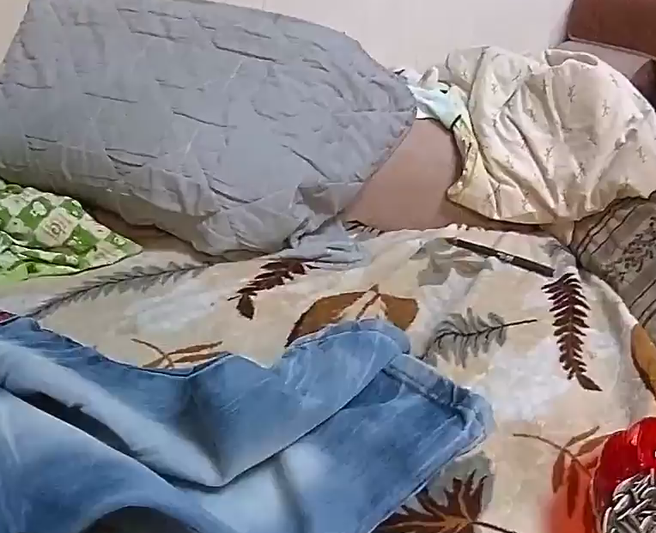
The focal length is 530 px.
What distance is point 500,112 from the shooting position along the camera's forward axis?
30.28 inches

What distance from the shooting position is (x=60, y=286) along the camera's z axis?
55.2 cm

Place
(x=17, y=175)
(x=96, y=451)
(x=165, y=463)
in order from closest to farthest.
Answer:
(x=96, y=451), (x=165, y=463), (x=17, y=175)

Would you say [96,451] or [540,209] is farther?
[540,209]

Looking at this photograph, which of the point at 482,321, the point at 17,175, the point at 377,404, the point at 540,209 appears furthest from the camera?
the point at 540,209

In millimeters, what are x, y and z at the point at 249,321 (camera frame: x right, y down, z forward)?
(-76, 53, 507)

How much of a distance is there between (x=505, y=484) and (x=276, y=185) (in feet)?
1.32

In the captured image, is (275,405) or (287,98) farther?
(287,98)

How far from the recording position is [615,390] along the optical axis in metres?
0.43

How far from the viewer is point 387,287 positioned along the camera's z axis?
581 millimetres

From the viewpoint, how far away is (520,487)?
1.099 ft

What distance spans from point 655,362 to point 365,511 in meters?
0.33

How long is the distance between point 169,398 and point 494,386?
275 millimetres

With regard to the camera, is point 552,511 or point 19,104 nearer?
point 552,511

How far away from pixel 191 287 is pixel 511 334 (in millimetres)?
341

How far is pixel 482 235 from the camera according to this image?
0.75 metres

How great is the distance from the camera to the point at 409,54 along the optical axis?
988 mm

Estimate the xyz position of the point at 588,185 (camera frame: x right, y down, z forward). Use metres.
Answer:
(0.373, -0.132, 0.694)

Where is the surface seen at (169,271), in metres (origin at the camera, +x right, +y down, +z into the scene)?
(-0.181, 0.003, 0.592)

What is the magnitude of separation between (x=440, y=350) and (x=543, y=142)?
1.440 feet

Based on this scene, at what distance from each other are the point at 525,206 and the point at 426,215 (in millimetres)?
153

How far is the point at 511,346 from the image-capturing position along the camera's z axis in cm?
50.3

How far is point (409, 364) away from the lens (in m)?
0.36
